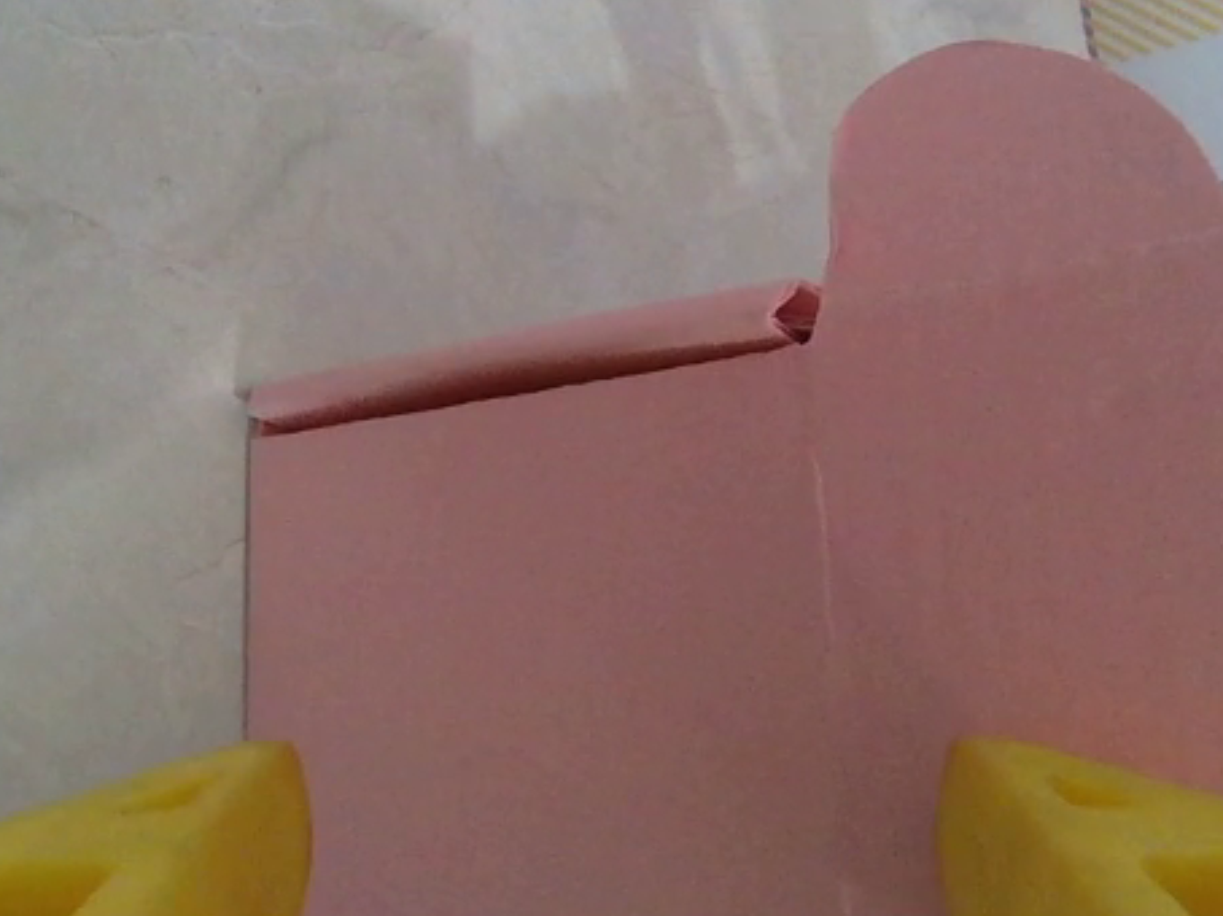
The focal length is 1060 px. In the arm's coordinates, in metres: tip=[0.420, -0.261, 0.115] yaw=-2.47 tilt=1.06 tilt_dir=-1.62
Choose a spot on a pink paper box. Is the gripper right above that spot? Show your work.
Pink paper box: pixel (642, 599)
Going straight down, the gripper lands at: (120, 754)
Error right in the picture ≈ 0.020 m
Error up in the picture ≈ 0.019 m
Picture right, in the arm's axes = (cos(yaw), sin(yaw)) = (cos(-2.47), sin(-2.47)) = (-0.783, -0.622)
Picture up, in the arm's axes = (-sin(yaw), cos(yaw)) = (0.622, -0.783)
Move = error right × picture right + error up × picture up = 0.020 × (-0.783, -0.622) + 0.019 × (0.622, -0.783) = (-0.004, -0.027) m
New position = tip + move = (0.420, -0.261) + (-0.004, -0.027) = (0.416, -0.288) m
Length of the move = √((-0.004)² + (-0.027)²) = 0.027 m
Lined up (within 0.02 m)? 0.027 ≥ 0.02, so no
